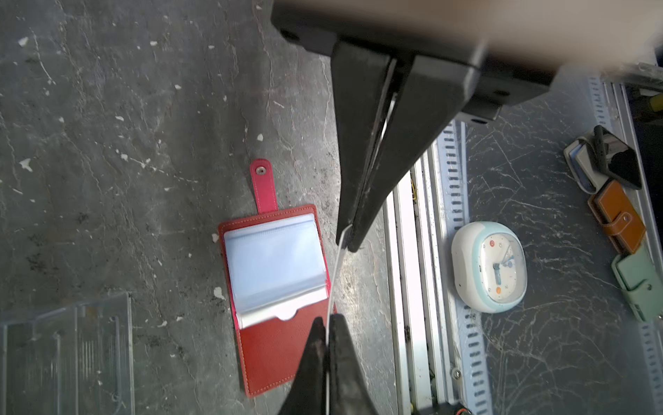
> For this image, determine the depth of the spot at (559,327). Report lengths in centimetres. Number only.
36.3
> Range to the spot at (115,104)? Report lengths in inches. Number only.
9.0
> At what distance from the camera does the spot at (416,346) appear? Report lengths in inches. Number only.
11.6
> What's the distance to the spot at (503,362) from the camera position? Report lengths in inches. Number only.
12.8
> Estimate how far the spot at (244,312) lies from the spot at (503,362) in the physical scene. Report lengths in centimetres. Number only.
34.3
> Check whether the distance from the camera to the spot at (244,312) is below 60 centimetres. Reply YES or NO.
YES.
